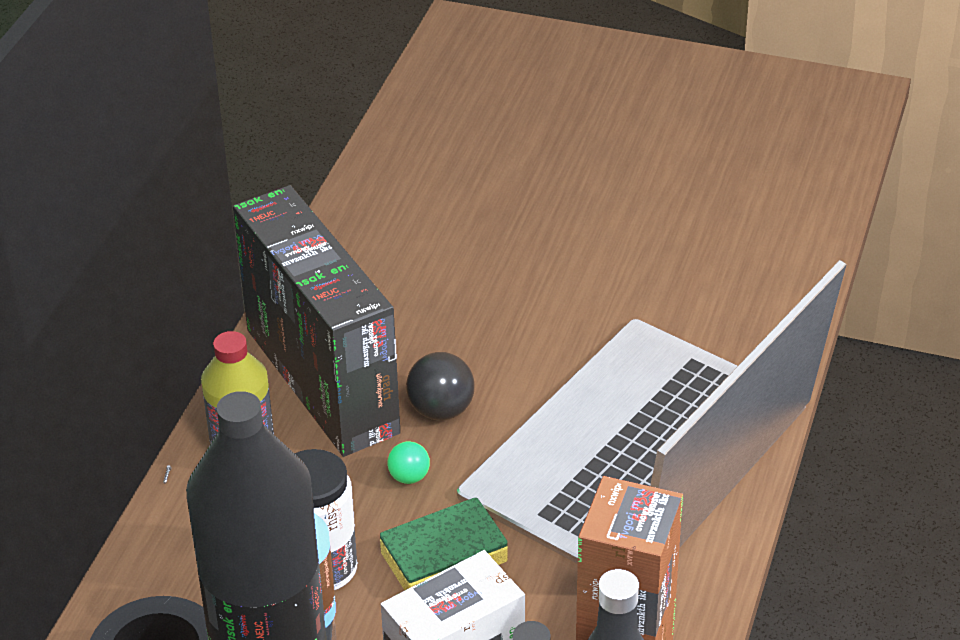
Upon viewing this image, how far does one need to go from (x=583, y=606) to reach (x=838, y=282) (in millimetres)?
430

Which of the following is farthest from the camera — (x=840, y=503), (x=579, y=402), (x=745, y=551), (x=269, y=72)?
(x=269, y=72)

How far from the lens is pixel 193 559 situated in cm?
196.5

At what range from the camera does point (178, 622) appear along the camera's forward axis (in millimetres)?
1858

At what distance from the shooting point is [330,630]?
67.37 inches

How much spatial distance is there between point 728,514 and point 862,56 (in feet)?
4.55

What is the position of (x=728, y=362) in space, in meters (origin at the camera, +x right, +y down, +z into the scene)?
(0.247, 0.042, 2.134)

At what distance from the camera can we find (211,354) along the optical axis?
3047mm

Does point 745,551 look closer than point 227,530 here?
No

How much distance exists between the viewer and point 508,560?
1958 mm

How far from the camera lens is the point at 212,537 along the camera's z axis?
148.9 centimetres

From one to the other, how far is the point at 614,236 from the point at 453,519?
469 mm

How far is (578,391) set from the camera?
6.910 ft

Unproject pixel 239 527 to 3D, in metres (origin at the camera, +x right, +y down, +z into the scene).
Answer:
(-0.165, 0.143, 1.475)

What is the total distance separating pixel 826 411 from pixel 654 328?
1338 millimetres

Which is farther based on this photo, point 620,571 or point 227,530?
point 620,571

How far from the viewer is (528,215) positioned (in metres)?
2.33
